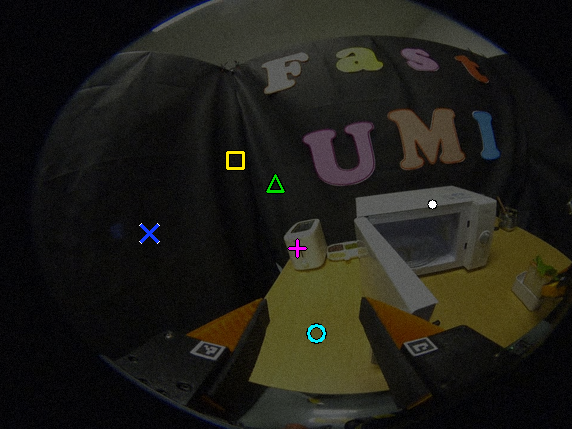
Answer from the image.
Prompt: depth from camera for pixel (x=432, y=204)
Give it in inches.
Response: 15 inches

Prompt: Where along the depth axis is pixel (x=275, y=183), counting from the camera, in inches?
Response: 35 inches

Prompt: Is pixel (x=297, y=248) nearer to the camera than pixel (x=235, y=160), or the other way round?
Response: pixel (x=297, y=248)

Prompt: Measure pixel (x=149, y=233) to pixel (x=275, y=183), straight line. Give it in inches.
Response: 24 inches

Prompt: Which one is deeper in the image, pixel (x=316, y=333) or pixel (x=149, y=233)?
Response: pixel (x=149, y=233)

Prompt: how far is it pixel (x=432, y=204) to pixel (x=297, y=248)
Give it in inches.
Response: 18 inches

